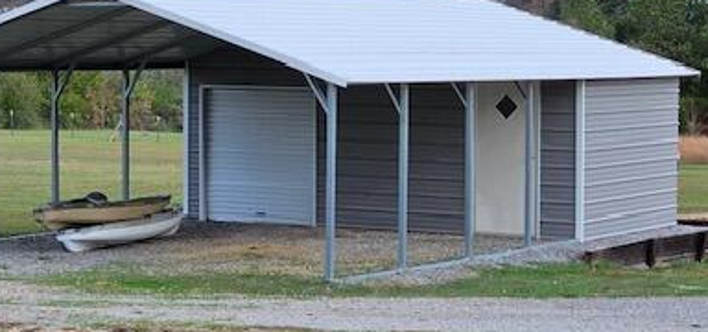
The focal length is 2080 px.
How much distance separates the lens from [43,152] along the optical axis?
49.3 meters

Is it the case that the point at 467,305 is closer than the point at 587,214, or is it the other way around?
the point at 467,305

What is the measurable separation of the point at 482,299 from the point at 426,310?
1.65 metres

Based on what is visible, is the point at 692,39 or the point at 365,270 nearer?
the point at 365,270

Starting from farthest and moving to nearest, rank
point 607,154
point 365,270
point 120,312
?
point 607,154 → point 365,270 → point 120,312

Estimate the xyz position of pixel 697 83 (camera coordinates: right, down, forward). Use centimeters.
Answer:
(1131, -270, 6851)

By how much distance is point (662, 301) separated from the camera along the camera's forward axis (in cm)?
1966

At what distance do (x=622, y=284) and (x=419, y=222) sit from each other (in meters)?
5.35

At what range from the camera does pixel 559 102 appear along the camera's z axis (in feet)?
86.5

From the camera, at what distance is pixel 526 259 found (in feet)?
79.7

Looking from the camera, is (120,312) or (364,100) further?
(364,100)

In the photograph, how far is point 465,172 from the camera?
80.6ft

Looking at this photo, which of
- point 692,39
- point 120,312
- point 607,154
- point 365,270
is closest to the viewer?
point 120,312

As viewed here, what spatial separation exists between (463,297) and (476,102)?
6494mm

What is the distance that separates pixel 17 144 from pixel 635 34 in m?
26.1

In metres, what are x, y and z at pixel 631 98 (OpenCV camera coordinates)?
(3.68, -0.89, 27.60)

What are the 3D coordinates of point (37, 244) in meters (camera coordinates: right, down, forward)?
(-3.96, 0.98, 26.07)

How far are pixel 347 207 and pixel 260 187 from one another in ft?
4.80

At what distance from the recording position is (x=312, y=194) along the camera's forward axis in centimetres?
2784

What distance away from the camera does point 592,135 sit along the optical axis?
26.6 meters

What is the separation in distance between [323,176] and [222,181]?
1764 mm

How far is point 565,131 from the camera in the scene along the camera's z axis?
26375mm

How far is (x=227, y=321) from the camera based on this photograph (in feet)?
55.2
